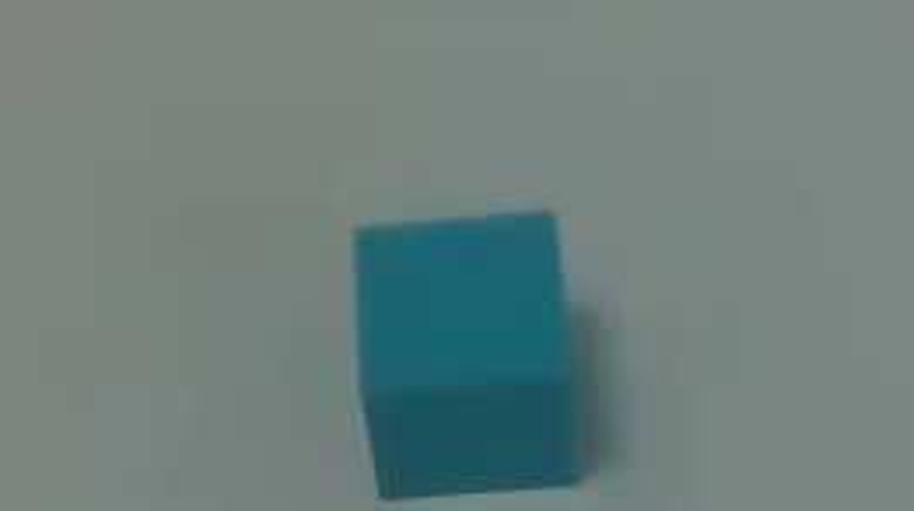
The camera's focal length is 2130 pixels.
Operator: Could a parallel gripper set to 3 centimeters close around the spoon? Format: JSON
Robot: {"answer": null}
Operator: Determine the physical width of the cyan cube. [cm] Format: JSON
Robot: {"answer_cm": 4.2}
